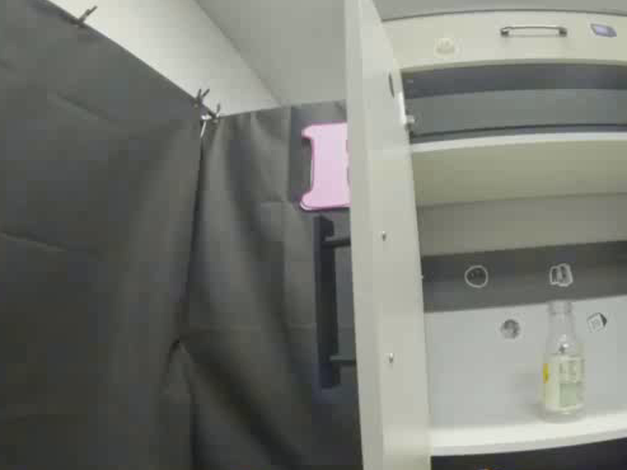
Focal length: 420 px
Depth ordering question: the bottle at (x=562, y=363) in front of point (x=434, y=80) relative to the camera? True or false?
true
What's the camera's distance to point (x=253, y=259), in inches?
57.8 in
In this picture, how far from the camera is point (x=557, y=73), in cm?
56.4 cm
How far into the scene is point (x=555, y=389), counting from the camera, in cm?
48.9 cm
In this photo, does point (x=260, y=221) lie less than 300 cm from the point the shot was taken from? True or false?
true
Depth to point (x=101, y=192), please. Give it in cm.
101.2 cm
